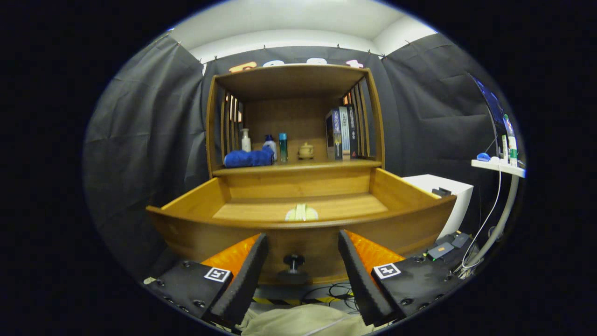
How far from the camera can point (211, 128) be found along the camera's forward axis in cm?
41.7

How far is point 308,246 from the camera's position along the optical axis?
155mm

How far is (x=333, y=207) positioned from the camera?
15.63 inches

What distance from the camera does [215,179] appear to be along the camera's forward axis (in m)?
0.402

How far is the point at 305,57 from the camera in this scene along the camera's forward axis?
1020mm

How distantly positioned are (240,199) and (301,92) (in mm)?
595

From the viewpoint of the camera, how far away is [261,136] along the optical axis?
0.777 metres

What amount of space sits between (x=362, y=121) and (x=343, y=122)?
0.087 meters

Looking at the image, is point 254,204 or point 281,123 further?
point 281,123

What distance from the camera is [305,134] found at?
2.572 feet

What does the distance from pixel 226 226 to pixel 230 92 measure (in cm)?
61.4

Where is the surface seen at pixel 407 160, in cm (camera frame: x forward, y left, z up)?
(104.1, -88.8, 8.7)

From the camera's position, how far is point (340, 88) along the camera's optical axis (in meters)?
0.578

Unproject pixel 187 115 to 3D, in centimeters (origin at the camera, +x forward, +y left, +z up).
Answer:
(93.0, 100.4, 53.8)

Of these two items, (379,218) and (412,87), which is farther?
(412,87)

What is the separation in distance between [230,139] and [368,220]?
0.620 m

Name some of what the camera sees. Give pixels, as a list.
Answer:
- open drawer (298, 224)

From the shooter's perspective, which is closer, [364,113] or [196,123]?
[364,113]
